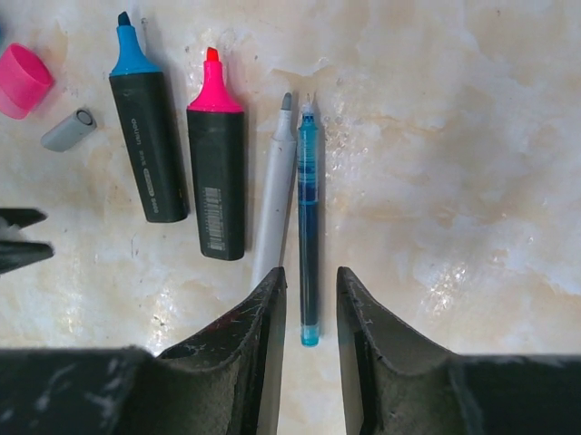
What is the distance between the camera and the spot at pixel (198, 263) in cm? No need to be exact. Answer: 22
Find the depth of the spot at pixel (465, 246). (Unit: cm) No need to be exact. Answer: 17
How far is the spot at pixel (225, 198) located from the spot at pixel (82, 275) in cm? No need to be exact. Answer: 13
